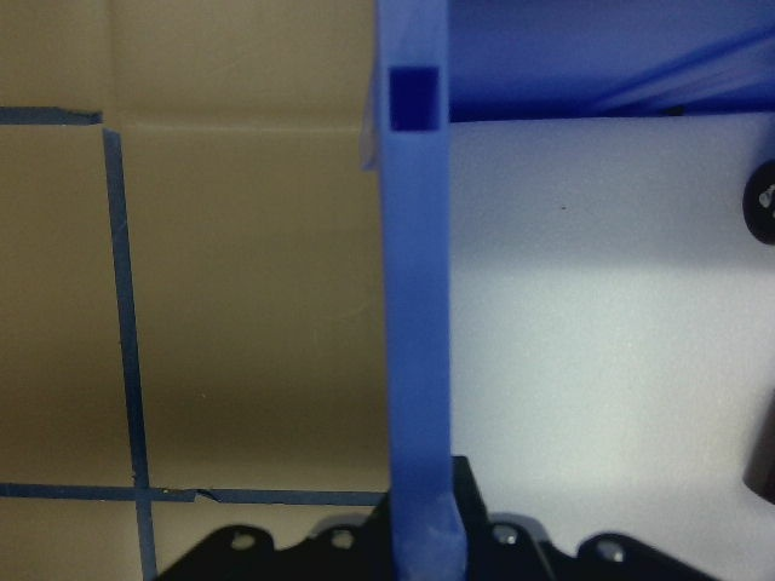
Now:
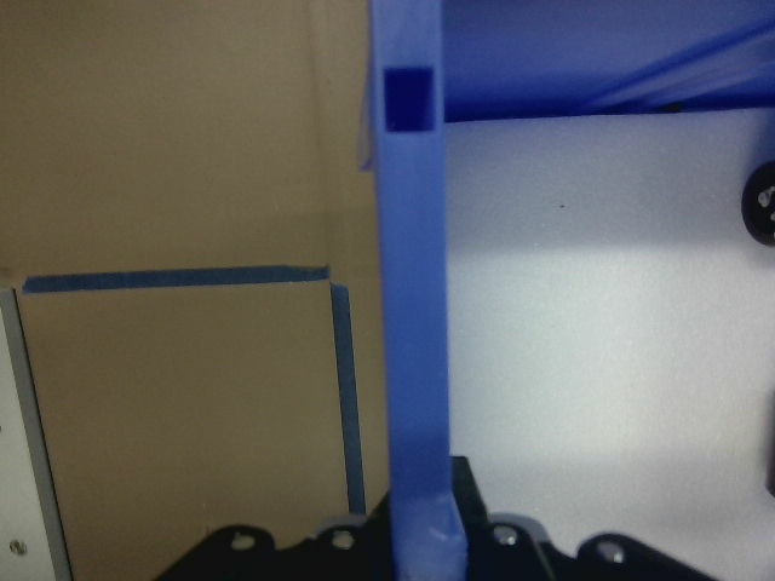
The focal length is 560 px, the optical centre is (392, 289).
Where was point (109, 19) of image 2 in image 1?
out of view
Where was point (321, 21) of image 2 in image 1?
out of view
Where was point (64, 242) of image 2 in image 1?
out of view
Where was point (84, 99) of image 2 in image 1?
out of view
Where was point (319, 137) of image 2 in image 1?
out of view
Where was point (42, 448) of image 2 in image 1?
out of view
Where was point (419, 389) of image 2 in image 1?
moved
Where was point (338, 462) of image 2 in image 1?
[112, 311]
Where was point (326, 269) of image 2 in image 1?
[99, 113]
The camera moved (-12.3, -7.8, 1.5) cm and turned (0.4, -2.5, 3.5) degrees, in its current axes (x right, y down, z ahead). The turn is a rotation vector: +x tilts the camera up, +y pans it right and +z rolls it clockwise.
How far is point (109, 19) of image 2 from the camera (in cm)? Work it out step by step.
Match in image 1: out of view, so can't triangulate
Depth ≈ 29.5 cm
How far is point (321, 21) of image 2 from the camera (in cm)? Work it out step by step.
Match in image 1: out of view, so can't triangulate
Depth ≈ 29.1 cm
